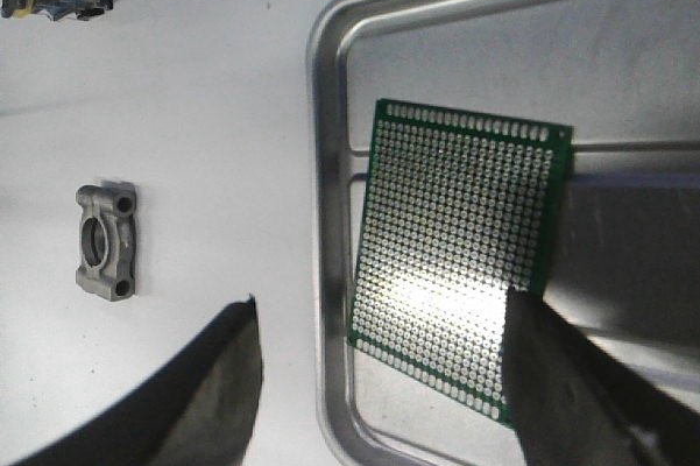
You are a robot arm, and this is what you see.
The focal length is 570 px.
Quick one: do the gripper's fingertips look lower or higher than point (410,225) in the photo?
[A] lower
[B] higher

[A] lower

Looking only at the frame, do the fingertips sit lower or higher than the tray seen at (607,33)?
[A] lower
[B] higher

[A] lower

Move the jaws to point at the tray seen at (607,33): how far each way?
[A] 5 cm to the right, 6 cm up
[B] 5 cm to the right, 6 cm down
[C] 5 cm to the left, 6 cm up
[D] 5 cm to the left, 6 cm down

[A] 5 cm to the right, 6 cm up

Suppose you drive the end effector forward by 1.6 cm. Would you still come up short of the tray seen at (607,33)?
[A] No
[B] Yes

[B] Yes

